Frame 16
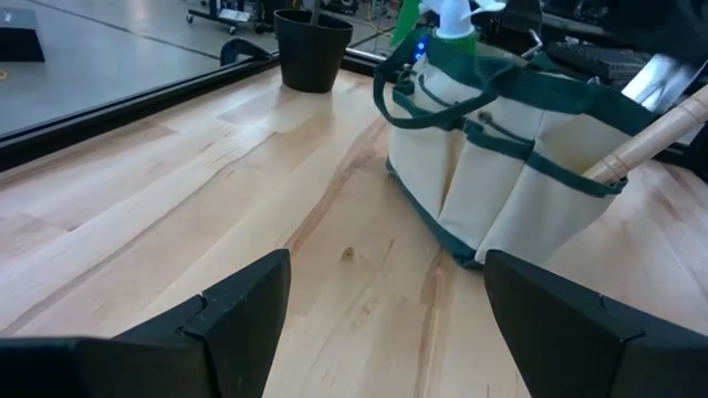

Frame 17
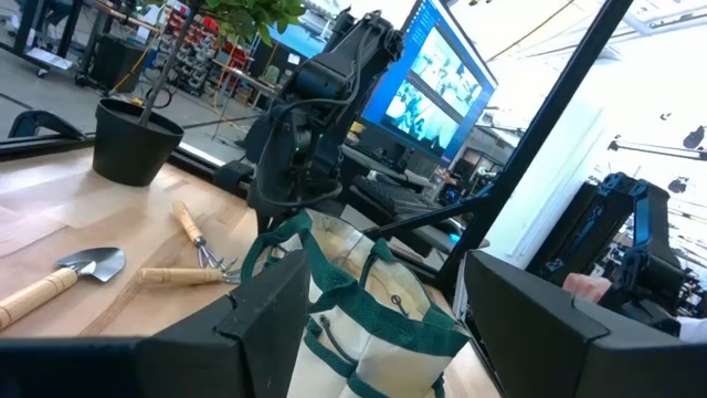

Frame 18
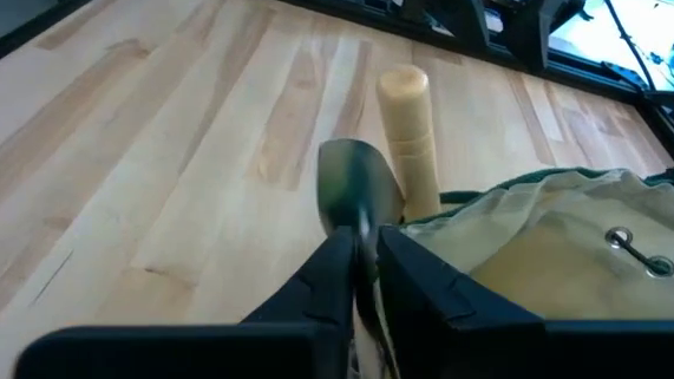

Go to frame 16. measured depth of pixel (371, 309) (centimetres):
24.5
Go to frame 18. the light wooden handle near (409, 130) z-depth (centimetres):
12.7
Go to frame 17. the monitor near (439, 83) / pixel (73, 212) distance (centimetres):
106.3
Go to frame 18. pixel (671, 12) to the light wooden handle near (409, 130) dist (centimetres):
502.6
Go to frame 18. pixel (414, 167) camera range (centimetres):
13.6
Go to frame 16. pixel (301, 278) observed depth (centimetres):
25.7
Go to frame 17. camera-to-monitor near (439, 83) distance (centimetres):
118.1
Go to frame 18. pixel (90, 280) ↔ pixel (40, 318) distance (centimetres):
2.9
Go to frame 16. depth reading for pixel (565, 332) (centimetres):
7.2
